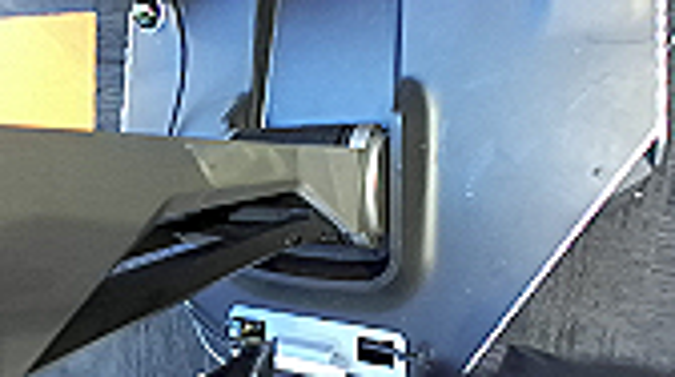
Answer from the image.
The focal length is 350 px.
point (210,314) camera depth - 484 mm
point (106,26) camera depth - 865 mm
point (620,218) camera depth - 538 mm
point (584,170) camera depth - 330 mm
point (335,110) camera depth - 449 mm
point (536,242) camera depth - 346 mm
